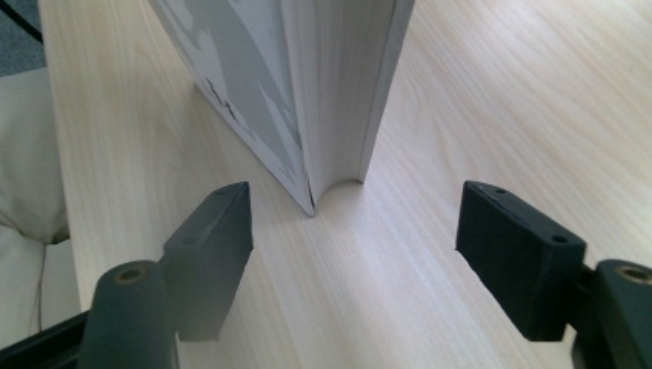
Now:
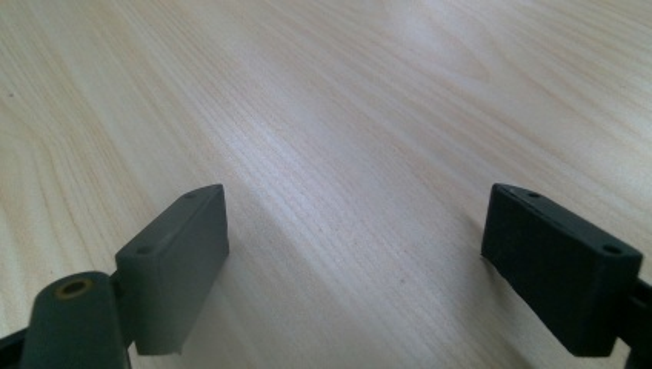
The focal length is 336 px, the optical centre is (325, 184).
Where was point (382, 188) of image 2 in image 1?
[374, 265]
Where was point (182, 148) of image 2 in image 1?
[273, 210]
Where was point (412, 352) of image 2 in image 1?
[362, 354]
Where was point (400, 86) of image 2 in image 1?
[406, 201]
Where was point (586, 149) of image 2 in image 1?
hidden
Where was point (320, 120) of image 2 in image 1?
[353, 212]
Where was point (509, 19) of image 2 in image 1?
[497, 165]
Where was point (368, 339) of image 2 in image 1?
[343, 341]
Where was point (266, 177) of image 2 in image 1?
[315, 241]
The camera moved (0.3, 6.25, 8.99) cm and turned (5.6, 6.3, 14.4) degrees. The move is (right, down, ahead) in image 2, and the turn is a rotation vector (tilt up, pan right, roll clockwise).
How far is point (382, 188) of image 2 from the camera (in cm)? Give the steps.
Same point in image 1: (374, 265)
Lens distortion: small
With the camera's turn undone = (374, 265) rotated by (-5.6, -6.3, -14.4) degrees = (361, 289)
Parallax in y = 289 - 188 = 101 px
Pixels from centre = 289 - 184 = 105 px
Depth = (focal length · move down - pixels from centre · move ahead) / parallax = (336 · 6.25 - 105 · 8.99) / 101 = (2100 - 943.95) / 101 = 1156.05 / 101 = 11.4 cm
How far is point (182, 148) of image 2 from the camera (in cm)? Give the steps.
Same point in image 1: (273, 210)
Lens distortion: small
With the camera's turn undone = (273, 210) rotated by (-5.6, -6.3, -14.4) degrees = (246, 261)
Parallax in y = 261 - 148 = 113 px
Pixels from centre = 261 - 184 = 77 px
Depth = (focal length · move down - pixels from centre · move ahead) / parallax = (336 · 6.25 - 77 · 8.99) / 113 = (2100 - 692.23) / 113 = 1407.77 / 113 = 12.5 cm
